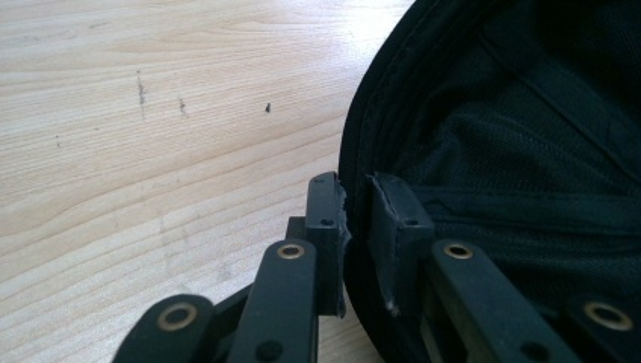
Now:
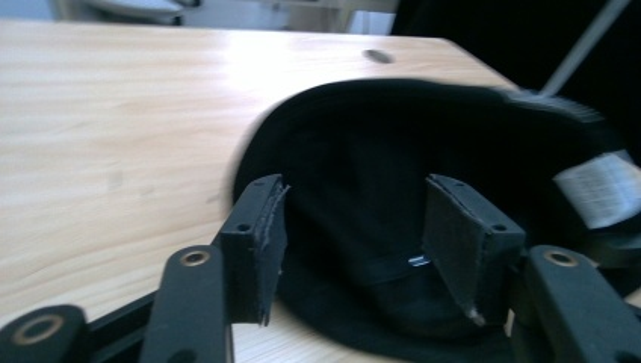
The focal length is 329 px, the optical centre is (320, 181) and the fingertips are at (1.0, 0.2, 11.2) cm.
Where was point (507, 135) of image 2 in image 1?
out of view
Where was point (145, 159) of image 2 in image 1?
[179, 62]
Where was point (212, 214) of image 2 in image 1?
[274, 127]
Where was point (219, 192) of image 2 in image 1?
[281, 98]
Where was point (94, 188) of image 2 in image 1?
[119, 104]
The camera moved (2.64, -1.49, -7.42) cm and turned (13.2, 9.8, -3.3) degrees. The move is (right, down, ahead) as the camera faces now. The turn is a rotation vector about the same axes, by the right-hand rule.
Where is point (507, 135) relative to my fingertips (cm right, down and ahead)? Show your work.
Same point in image 1: out of view, so can't triangulate
Estimated depth: about 16.7 cm
Right of the camera = (x - centre x) * depth / focal length = (507 - 320) * 16.7 / 329 = 9.5 cm
Down from the camera = (y - centre y) * depth / focal length = (135 - 181) * 16.7 / 329 = -2.3 cm
From the fingertips = (right, down, depth) - fingertips = (9.5, -2.3, 16.7) - (1.0, 0.2, 11.2) = (8.5, -2.5, 5.5) cm
Between the fingers? no
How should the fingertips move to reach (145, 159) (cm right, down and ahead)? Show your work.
Same point in image 1: (179, 62)
Lens distortion: small
With the camera's turn undone = (179, 62) rotated by (-13.2, -9.8, 3.3) degrees = (123, 126)
Shift in y = 126 - 159 = -33 px
Pixels from centre = 126 - 181 = -55 px
Depth = (focal length * move down - pixels from centre * move ahead) / shift = (329 * (-1.49) - (-55) * (-7.42)) / (-33) = (-490.21 - 408.1) / (-33) = -898.31 / (-33) = 27.2 cm
Right of the camera: about -14.6 cm
Down from the camera: about -1.9 cm
From the fingertips = (right, down, depth) - fingertips = (-14.6, -1.9, 27.2) - (1.0, 0.2, 11.2) = (-15.6, -2.1, 16.0) cm
Between the fingers? no
